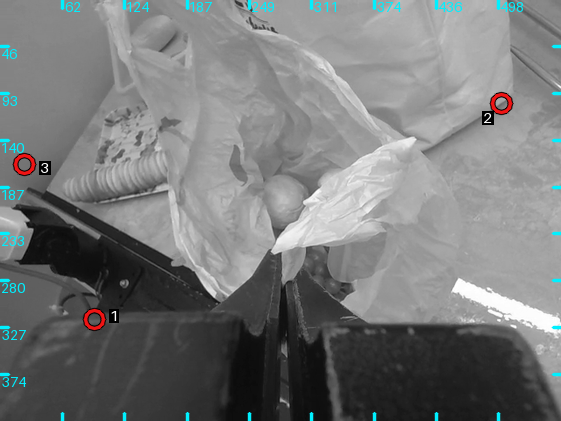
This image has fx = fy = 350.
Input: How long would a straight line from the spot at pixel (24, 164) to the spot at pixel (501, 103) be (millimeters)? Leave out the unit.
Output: 863
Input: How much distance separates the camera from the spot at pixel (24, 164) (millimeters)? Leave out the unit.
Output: 705
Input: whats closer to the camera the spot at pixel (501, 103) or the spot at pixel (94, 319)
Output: spot at pixel (94, 319)
